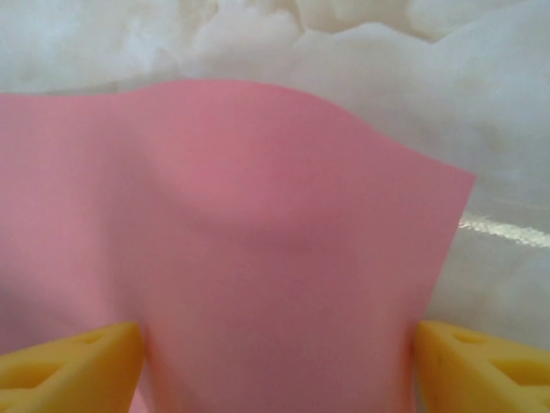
Q1. What's the camera depth reading for point <50, 63>?
[A] 371 millimetres
[B] 203 millimetres
[C] 61 millimetres
[D] 111 millimetres
A1. D

Q2. At what distance from the camera does point <168, 189> appear?
[A] 394 millimetres
[B] 102 millimetres
[C] 251 millimetres
[D] 160 millimetres
A2. B

Q3. Which is the more faraway one, point <415, 111> or point <21, 156>?
[A] point <415, 111>
[B] point <21, 156>
A3. B

Q4. camera to point <331, 229> distance pls
[A] 94 millimetres
[B] 52 millimetres
A4. A

Q5. Estimate the camera's range to point <22, 89>.
[A] 184 millimetres
[B] 114 millimetres
A5. B

Q6. Tell me how far it is between point <50, 63> and point <522, 379>.
[A] 157 millimetres
[B] 299 millimetres
[C] 83 millimetres
[D] 43 millimetres
A6. A

Q7. please estimate depth for point <522, 379>
[A] 70 millimetres
[B] 124 millimetres
A7. A

Q8. What is the distance between point <415, 111> and point <168, 189>, measured point to point?
[A] 144 millimetres
[B] 73 millimetres
[C] 282 millimetres
A8. B

